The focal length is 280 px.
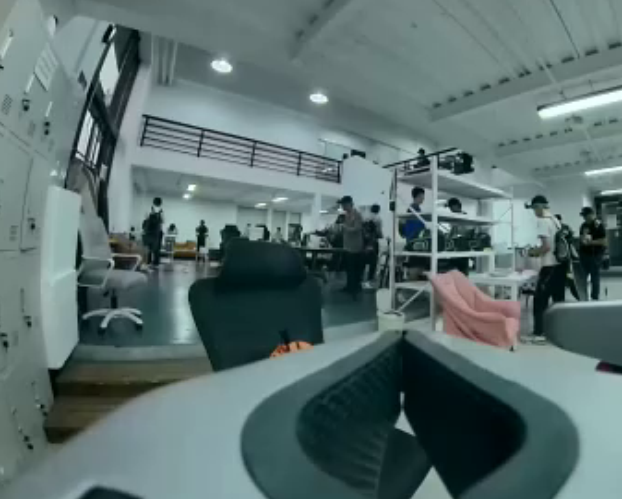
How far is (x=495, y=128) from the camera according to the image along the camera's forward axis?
3.291 metres

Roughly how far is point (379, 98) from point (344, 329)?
8.174ft

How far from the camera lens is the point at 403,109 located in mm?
2920

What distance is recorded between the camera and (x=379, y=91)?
8.908 feet

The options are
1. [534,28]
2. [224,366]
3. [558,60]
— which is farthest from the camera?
[558,60]

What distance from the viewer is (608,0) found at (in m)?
0.724

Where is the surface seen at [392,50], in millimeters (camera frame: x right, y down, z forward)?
(653, -1824, 2094)

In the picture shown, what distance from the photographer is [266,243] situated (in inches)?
45.91

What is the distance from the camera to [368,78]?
2.614 metres

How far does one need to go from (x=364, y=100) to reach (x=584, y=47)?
228.8cm

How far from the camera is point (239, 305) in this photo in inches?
41.74

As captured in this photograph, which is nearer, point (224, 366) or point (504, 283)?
point (224, 366)

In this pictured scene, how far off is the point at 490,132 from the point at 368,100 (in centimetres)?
226.8

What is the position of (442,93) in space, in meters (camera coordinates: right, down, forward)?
(1.433, -1.794, 2.629)

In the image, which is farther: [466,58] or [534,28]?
[466,58]

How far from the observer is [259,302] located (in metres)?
1.113

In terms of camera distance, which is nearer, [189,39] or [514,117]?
[189,39]

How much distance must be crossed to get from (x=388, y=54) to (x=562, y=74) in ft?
5.736

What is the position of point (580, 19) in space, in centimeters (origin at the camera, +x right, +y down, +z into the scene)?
(194.2, -173.5, 100.3)

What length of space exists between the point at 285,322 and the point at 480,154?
431.2 cm

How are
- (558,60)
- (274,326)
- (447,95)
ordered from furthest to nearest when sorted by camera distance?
(447,95) > (558,60) > (274,326)

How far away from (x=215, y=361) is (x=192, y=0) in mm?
2507

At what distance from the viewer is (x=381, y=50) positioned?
2.116 meters
